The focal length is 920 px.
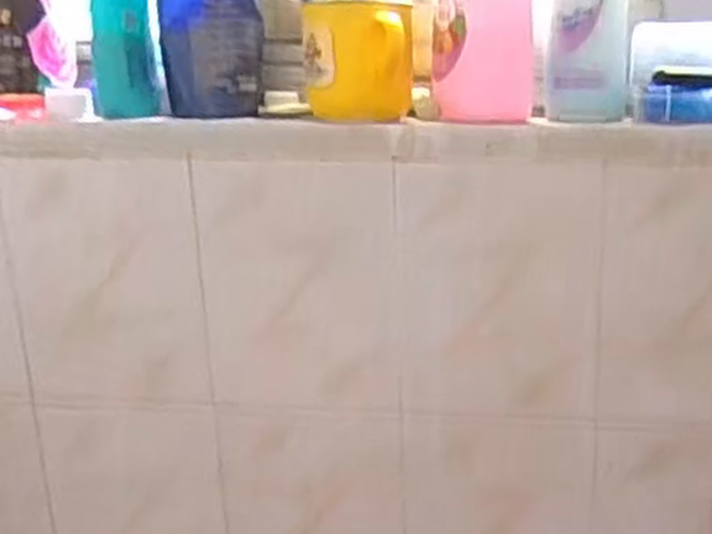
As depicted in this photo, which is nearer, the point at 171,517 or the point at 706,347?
the point at 706,347

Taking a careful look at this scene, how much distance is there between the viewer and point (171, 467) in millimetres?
765

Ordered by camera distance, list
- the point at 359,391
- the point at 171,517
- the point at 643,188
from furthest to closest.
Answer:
the point at 171,517 > the point at 359,391 > the point at 643,188

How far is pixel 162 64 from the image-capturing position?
2.427ft

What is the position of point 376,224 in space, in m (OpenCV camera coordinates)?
(0.016, -0.030, 0.667)

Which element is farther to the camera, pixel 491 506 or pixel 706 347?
pixel 491 506

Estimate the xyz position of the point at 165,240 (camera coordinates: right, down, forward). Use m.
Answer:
(-0.139, -0.019, 0.716)

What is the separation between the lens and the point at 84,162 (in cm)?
72.0

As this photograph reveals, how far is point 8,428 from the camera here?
0.793 meters

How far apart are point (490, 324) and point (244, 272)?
186 millimetres

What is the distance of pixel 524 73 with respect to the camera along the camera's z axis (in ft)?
2.162

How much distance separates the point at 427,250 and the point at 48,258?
29.3 centimetres

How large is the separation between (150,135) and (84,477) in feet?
0.953

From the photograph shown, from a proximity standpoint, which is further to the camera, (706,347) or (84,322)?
(84,322)

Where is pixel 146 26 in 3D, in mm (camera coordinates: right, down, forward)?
(-154, -180, 735)

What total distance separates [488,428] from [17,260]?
38.2 cm

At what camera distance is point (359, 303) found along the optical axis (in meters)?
0.687

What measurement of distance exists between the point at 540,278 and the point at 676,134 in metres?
0.139

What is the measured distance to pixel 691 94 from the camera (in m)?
0.615

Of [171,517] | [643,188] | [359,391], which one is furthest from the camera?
[171,517]

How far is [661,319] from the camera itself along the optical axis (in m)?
0.634

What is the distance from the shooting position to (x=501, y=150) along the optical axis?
0.636 meters

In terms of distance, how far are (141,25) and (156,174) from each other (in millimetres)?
118
